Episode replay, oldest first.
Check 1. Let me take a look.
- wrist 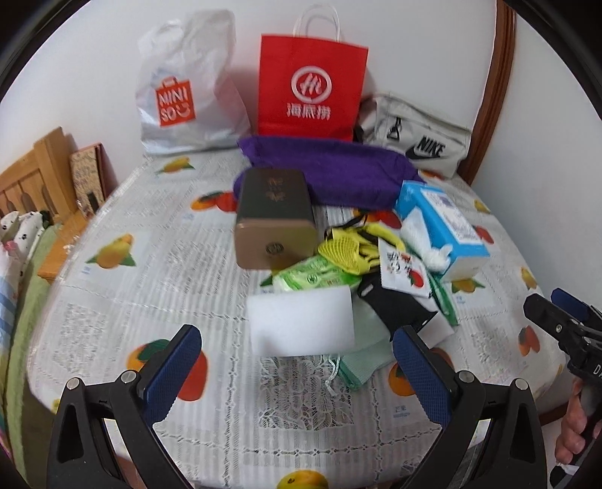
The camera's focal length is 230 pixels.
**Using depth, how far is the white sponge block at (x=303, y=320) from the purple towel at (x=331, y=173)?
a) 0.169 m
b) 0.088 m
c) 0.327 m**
c)

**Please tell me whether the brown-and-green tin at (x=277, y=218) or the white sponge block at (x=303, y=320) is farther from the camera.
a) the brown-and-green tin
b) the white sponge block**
a)

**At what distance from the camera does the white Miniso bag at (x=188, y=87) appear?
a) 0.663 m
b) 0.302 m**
b)

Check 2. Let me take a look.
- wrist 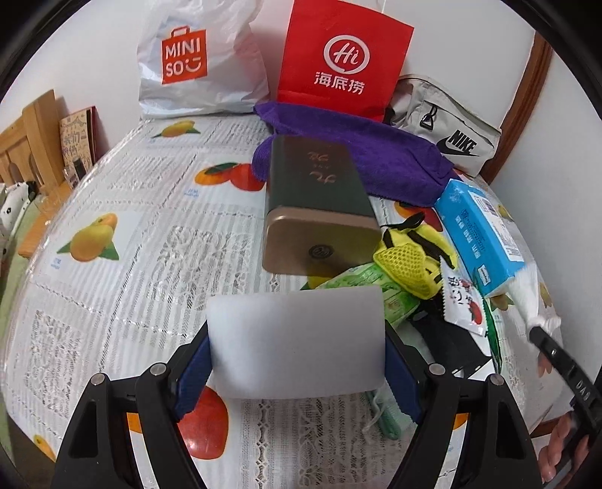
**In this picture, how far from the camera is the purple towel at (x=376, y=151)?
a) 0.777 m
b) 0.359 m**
b)

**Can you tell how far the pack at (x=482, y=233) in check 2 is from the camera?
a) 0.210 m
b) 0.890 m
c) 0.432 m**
a)

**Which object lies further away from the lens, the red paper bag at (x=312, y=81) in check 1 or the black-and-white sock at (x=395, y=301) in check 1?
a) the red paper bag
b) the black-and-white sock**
a)

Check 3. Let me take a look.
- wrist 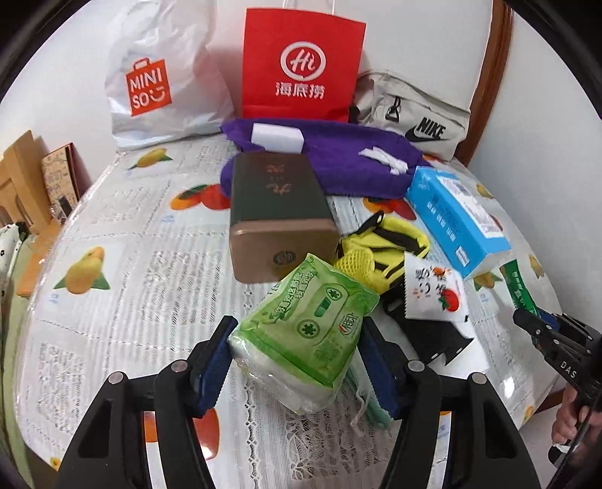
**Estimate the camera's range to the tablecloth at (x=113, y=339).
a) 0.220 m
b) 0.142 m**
b)

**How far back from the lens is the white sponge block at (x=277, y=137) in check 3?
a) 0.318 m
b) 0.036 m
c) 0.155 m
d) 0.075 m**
a)

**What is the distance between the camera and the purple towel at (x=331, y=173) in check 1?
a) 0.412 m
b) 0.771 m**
a)

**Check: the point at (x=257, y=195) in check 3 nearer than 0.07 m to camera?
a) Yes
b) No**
b)

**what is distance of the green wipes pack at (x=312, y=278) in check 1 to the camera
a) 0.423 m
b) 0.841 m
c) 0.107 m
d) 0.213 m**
d)

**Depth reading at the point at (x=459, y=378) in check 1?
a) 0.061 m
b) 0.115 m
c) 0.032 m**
a)

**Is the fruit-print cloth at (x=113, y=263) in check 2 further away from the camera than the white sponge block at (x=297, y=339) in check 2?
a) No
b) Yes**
b)

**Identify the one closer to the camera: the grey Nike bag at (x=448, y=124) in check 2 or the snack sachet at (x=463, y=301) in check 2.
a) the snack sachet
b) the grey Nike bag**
a)

